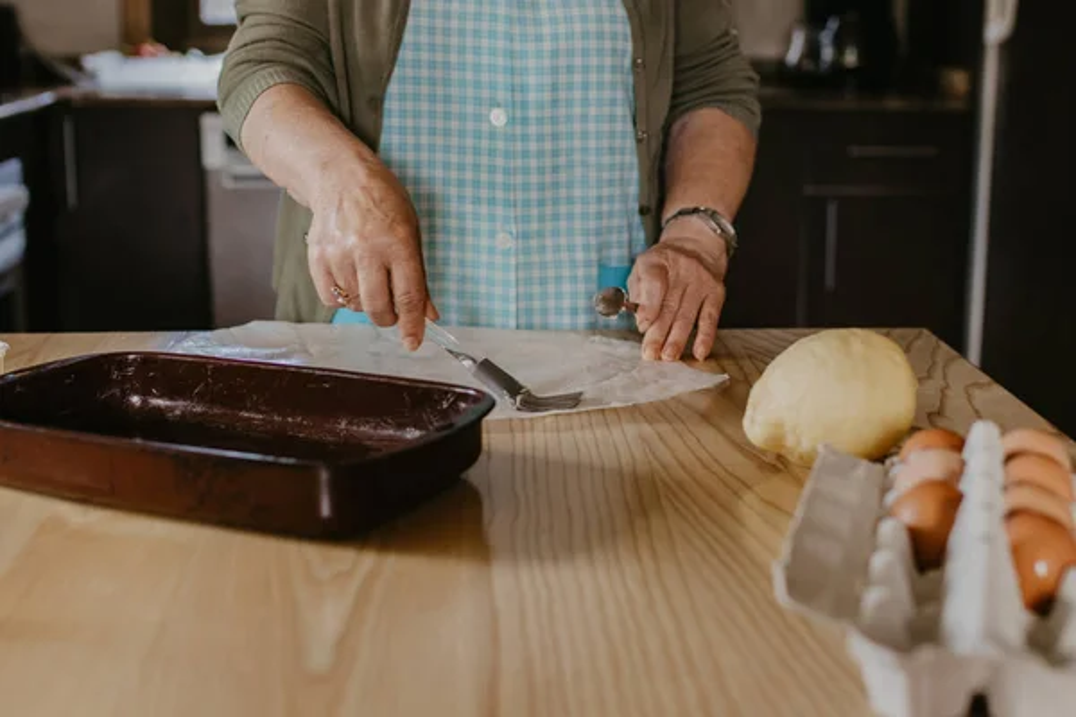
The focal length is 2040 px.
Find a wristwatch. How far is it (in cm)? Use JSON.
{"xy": [711, 223], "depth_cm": 169.5}
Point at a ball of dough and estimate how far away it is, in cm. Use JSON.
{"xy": [834, 397], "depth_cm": 125.2}
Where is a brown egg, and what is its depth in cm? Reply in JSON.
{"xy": [928, 518], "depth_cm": 109.2}
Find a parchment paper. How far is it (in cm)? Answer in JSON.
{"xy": [434, 364], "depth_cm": 150.7}
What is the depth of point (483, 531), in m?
1.18
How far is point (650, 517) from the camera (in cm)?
120.4
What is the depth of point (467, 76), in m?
1.77
